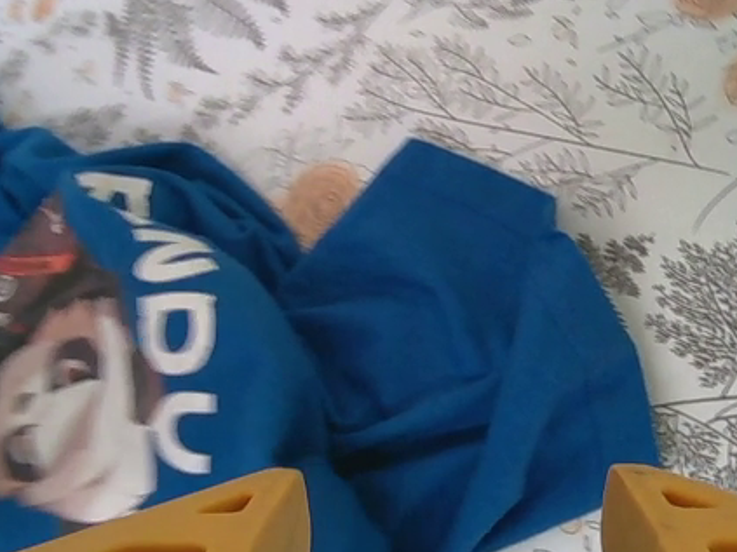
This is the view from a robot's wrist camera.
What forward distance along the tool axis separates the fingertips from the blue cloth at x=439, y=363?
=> Approximately 13.5cm.
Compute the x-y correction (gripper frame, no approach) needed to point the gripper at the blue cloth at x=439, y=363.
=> 0.5cm left, then 7.3cm down.
